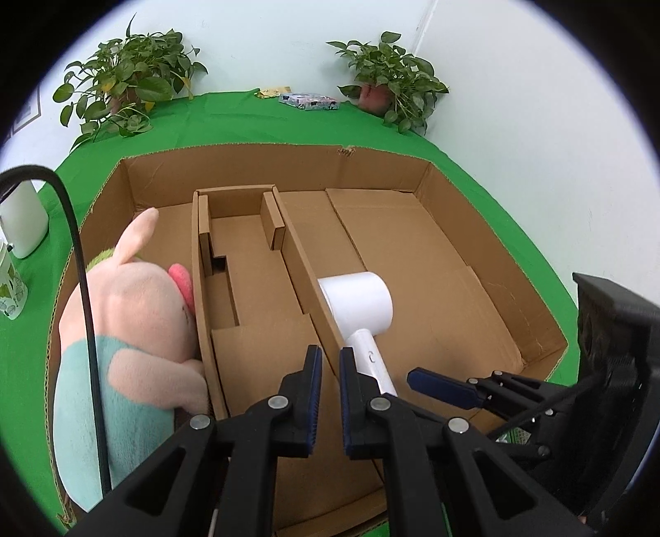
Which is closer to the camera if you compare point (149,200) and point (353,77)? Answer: Point (149,200)
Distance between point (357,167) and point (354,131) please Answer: Around 37.8 cm
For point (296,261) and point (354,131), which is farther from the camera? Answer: Point (354,131)
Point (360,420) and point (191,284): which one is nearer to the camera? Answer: Point (360,420)
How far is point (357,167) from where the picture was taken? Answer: Around 33.6 cm
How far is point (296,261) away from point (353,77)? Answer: Around 109.9 cm
